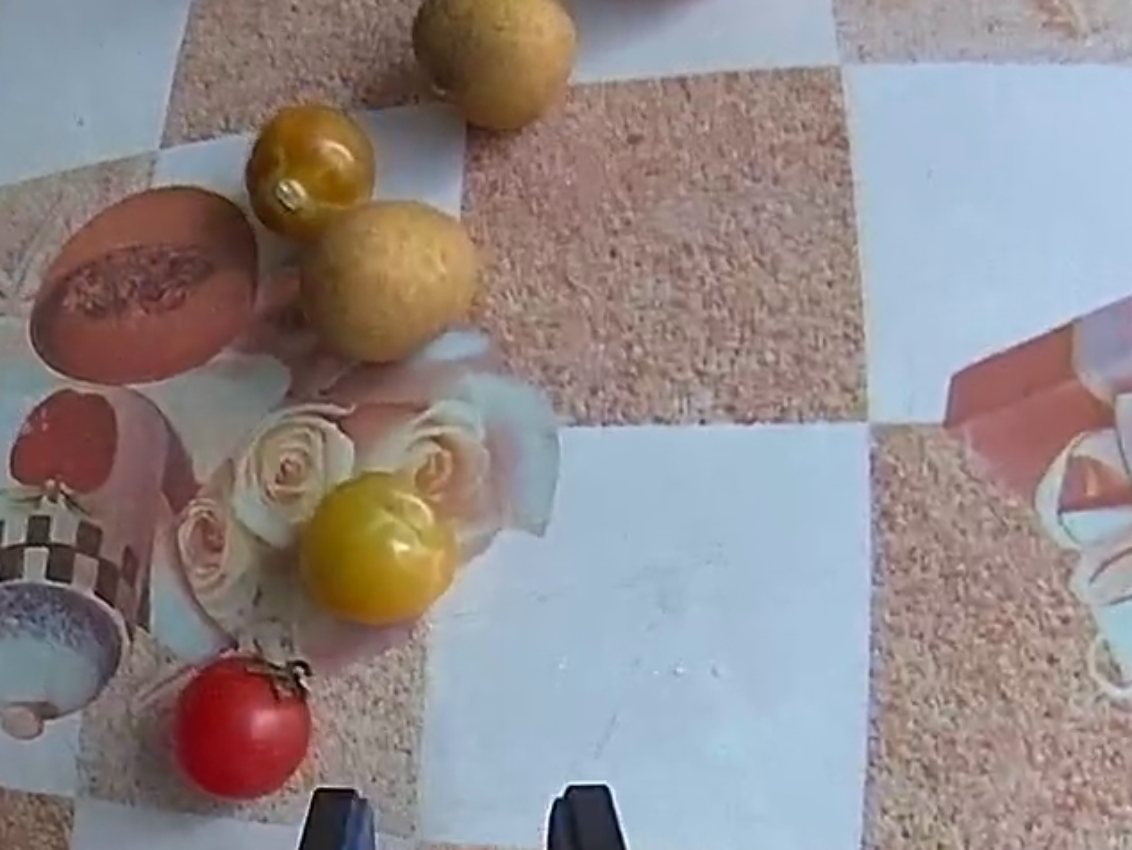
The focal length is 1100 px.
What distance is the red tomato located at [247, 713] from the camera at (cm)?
15.9 centimeters
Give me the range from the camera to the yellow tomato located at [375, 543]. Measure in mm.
155 millimeters
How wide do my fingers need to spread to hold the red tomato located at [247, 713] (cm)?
2.1 centimeters
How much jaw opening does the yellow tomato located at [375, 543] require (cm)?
2.2 centimeters
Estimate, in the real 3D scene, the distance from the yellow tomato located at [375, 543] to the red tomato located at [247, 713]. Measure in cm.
3.2 centimeters
